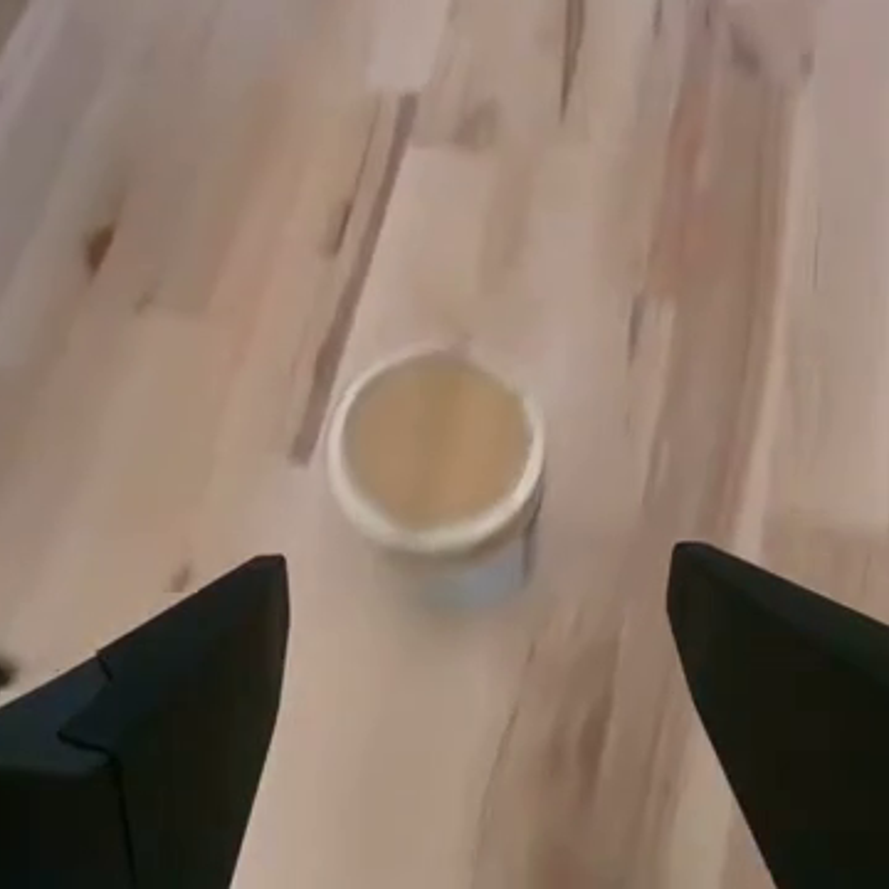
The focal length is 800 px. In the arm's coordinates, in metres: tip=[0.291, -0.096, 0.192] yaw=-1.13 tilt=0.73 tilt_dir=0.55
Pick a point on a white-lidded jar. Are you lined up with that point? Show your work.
White-lidded jar: at (435, 428)
Where the gripper would land, going straight down: (483, 700)
Offset right in the picture ≈ -0.010 m
Offset up in the picture ≈ 0.063 m
Picture right, in the arm's axes = (cos(yaw), sin(yaw)) = (cos(-1.13), sin(-1.13)) = (0.427, -0.904)
Picture up, in the arm's axes = (-sin(yaw), cos(yaw)) = (0.904, 0.427)
Move = offset right × picture right + offset up × picture up = -0.010 × (0.427, -0.904) + 0.063 × (0.904, 0.427) = (0.053, 0.036) m
Target = tip + move = (0.291, -0.096) + (0.053, 0.036) = (0.344, -0.060) m
Distance to move = √(0.053² + 0.036²) = 0.064 m
Lined up (within 0.02 m)? 0.064 ≥ 0.02, so no
